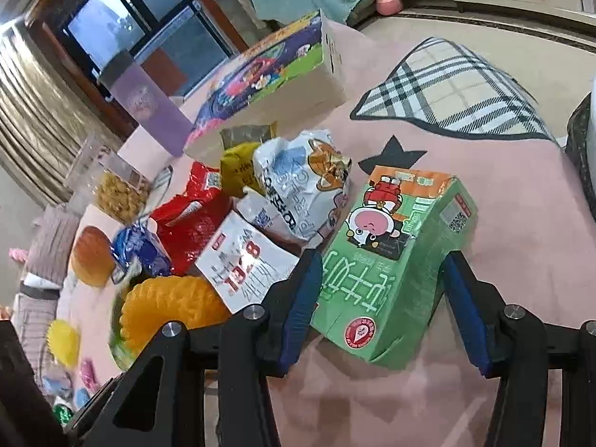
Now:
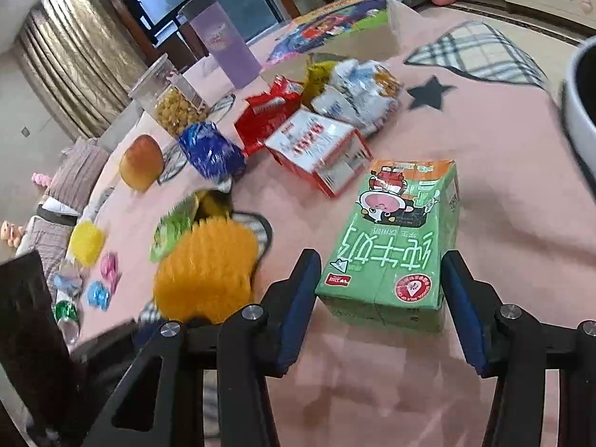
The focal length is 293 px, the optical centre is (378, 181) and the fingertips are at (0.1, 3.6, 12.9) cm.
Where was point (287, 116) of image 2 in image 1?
[215, 221]
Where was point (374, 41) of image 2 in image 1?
[310, 87]
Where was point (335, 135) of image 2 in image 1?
[272, 265]
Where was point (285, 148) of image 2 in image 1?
[218, 276]
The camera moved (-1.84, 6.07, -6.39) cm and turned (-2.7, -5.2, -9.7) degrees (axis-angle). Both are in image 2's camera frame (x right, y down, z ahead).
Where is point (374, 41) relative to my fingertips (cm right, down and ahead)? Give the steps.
In image 1: (310, 87)
Lens distortion: too large to triangulate
Depth: about 30.3 cm
Right of the camera: about -0.5 cm
Down from the camera: about -15.8 cm
Offset = (right, down, depth) - fingertips = (-0.5, -15.8, 30.3) - (0.1, 3.6, 12.9) = (-0.6, -19.4, 17.4) cm
Between the fingers? no
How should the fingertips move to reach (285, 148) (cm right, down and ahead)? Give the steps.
In image 1: (218, 276)
Lens distortion: too large to triangulate
Depth: about 22.1 cm
Right of the camera: about -7.3 cm
Down from the camera: about -2.6 cm
Offset = (right, down, depth) - fingertips = (-7.3, -2.6, 22.1) - (0.1, 3.6, 12.9) = (-7.4, -6.2, 9.2) cm
Between the fingers? no
